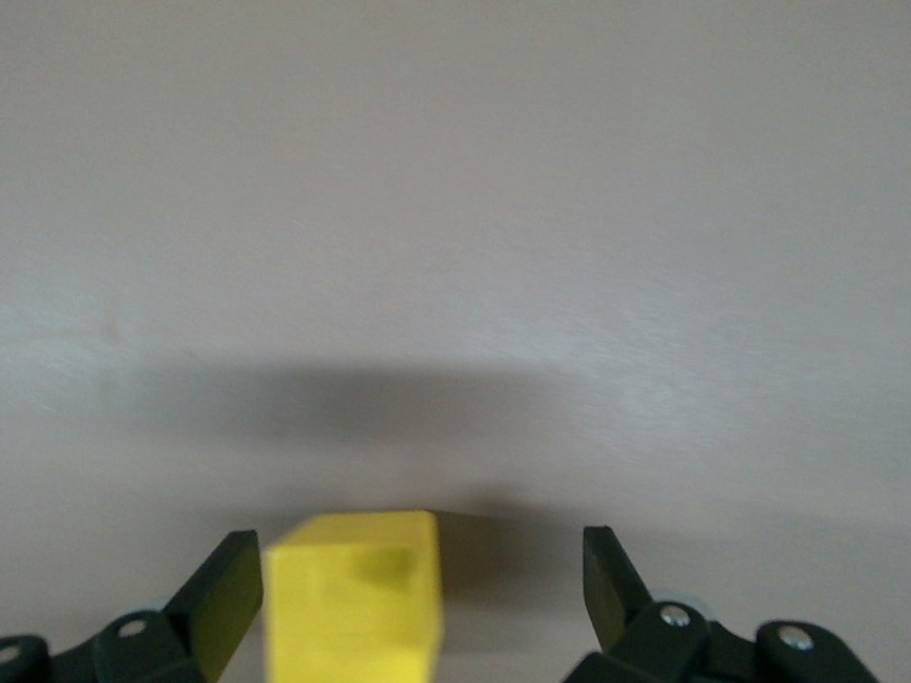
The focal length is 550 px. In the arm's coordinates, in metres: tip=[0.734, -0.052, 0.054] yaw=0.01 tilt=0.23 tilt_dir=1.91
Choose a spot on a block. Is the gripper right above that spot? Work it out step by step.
Block: at (352, 579)
Where the gripper would land: (442, 506)
Error right in the picture ≈ -0.024 m
Error up in the picture ≈ -0.015 m
Picture right, in the arm's axes = (cos(yaw), sin(yaw)) = (cos(0.01), sin(0.01)) = (1.000, 0.010)
Picture up, in the arm's axes = (-sin(yaw), cos(yaw)) = (-0.010, 1.000)
Move = error right * picture right + error up * picture up = -0.024 * (1.000, 0.010) + (-0.015) * (-0.010, 1.000) = (-0.024, -0.015) m
New position = tip + move = (0.734, -0.052) + (-0.024, -0.015) = (0.710, -0.067) m
Distance to move = sqrt((-0.024)^2 + (-0.015)^2) = 0.028 m
Lined up (within 0.02 m)? 0.028 >= 0.02, so no
